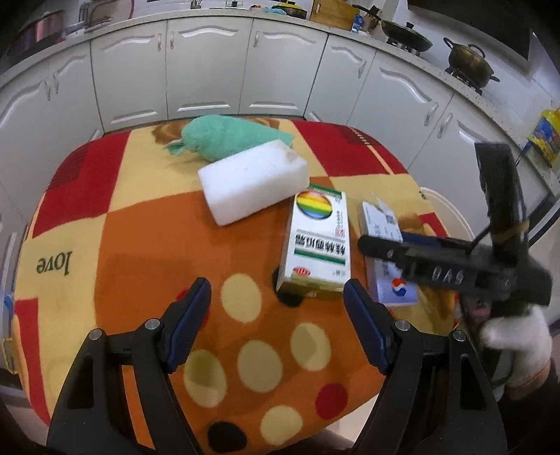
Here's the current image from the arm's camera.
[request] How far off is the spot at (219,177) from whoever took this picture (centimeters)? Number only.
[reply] 16.8
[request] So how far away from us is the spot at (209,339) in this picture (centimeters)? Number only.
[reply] 13.0
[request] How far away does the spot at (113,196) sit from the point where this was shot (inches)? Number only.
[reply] 7.2
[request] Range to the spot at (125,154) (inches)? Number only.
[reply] 8.7
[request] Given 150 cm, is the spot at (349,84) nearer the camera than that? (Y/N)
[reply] Y.
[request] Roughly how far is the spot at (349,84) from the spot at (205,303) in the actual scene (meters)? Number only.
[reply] 1.186
